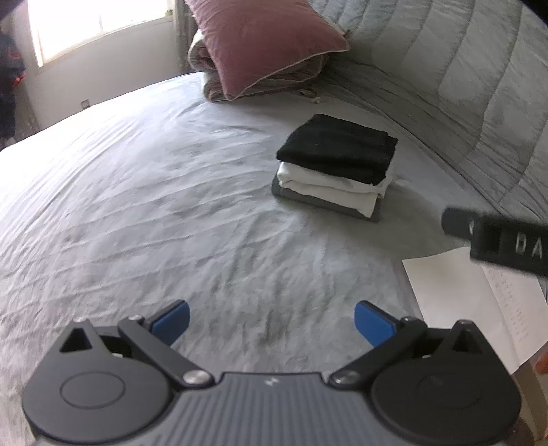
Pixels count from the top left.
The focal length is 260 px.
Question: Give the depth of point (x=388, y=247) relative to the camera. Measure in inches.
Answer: about 14.9 inches

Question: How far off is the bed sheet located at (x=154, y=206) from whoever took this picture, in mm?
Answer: about 458 millimetres

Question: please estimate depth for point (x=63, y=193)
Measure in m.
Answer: about 0.515 metres

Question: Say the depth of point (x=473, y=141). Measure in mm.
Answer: about 433 millimetres

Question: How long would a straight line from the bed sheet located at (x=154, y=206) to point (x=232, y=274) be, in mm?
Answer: about 230 millimetres

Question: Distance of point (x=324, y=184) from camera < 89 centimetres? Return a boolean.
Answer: true

